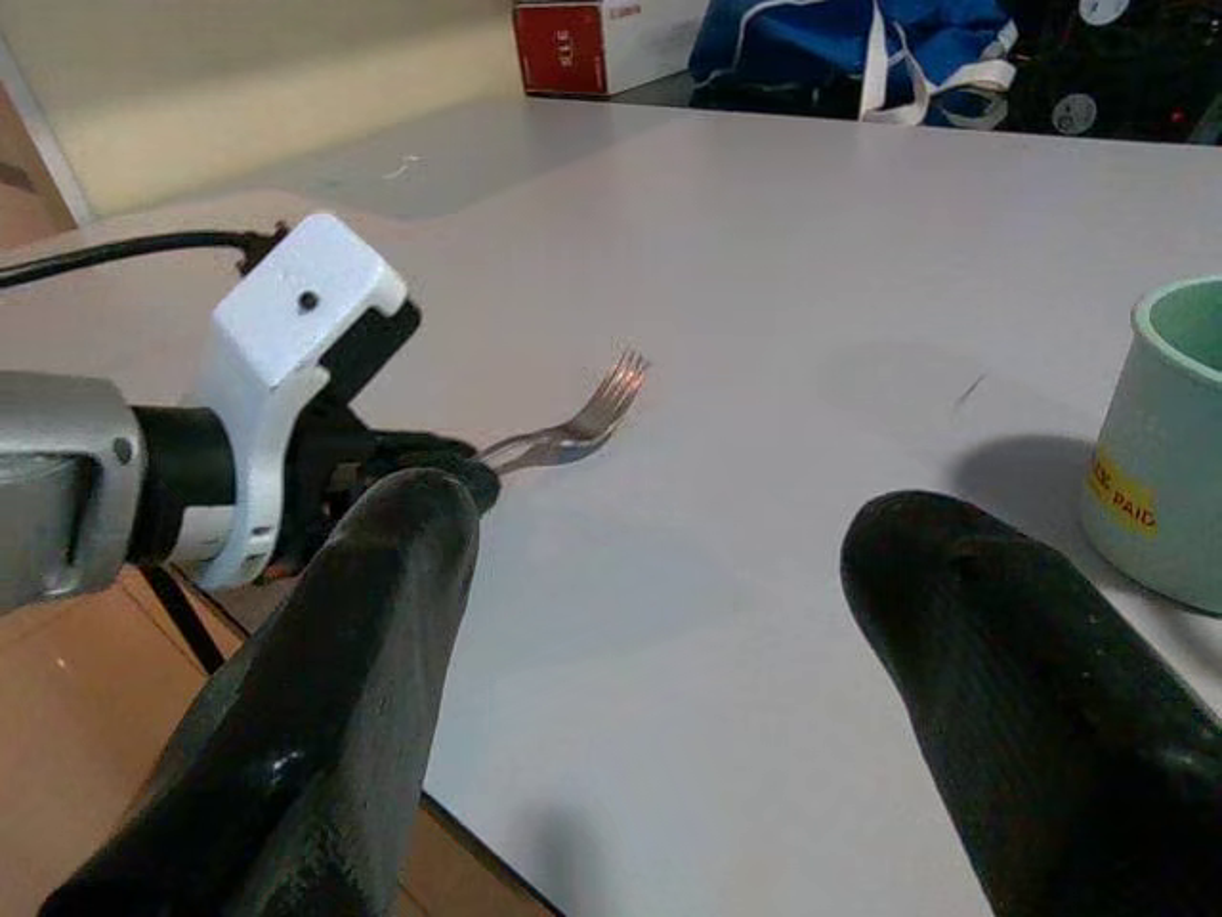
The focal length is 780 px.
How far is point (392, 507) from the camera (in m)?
0.087
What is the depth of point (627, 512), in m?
0.296
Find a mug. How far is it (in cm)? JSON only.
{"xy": [1171, 444], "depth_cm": 21.5}
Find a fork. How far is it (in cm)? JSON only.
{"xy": [575, 425], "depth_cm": 34.6}
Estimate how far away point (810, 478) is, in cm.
30.1
